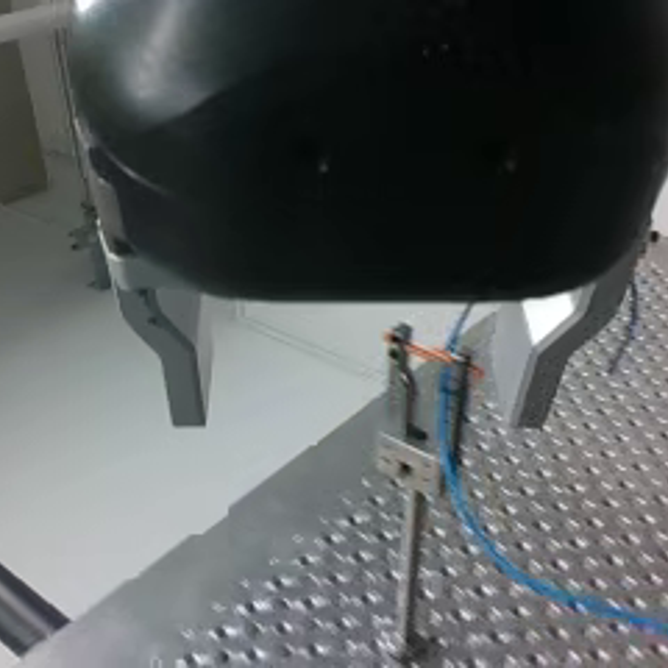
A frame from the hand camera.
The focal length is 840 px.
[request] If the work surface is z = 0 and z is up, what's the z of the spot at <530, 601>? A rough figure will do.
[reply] Its height is 0mm.
